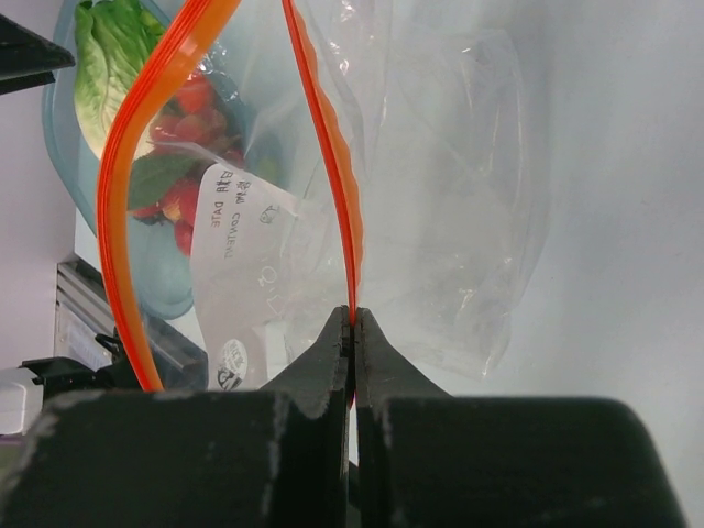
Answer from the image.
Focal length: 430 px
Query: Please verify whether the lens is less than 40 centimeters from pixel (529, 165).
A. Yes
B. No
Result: A
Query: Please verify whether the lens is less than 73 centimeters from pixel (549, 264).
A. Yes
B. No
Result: A
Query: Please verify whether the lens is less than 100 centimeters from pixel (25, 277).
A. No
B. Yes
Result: B
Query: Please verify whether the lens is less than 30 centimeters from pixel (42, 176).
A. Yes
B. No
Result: B
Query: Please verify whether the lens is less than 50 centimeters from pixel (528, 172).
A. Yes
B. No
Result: A
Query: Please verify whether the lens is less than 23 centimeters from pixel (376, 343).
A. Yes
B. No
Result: A
